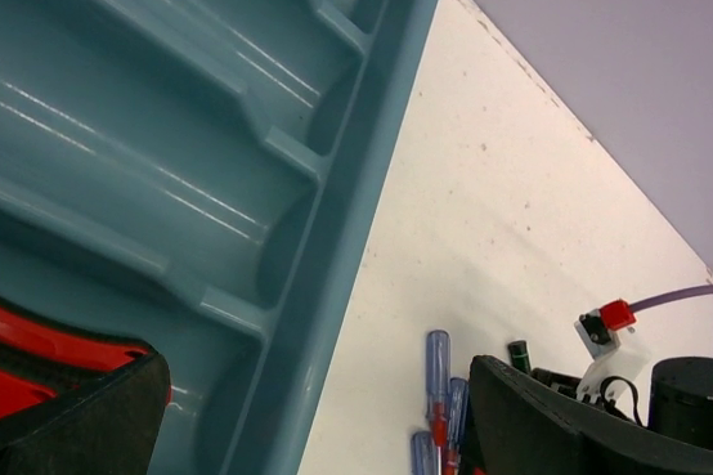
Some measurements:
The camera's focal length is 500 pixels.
> Is the screwdriver near (424, 449) beyond where the jaws end up after a 20 centimetres advance along their pointing direction? Format: JSON
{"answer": false}
> remaining end effector advance to the teal tray near (155, 167) (cm)? Format: JSON
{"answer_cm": 19.5}
> Gripper needs to go left or right to reach the screwdriver near (424, 449)? Format: JSON
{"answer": "right"}
> What is the lateral distance, with direction, from the gripper tips to the teal tray near (155, 167) (cm)? Format: JSON Use signs: + is right.
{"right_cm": -11.2}
